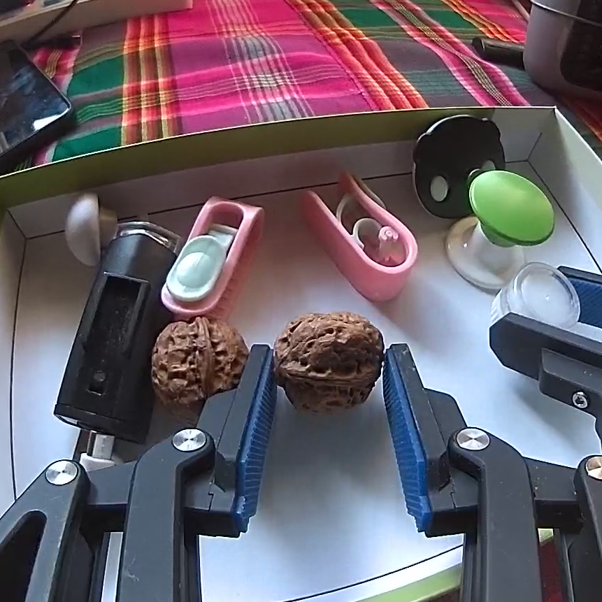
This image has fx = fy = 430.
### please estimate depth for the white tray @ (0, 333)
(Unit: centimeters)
11.4 cm

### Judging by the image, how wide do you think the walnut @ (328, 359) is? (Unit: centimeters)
2.9 cm

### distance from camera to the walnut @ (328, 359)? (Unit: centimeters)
10.7 cm

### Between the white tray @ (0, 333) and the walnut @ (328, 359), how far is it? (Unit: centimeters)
11.2 cm

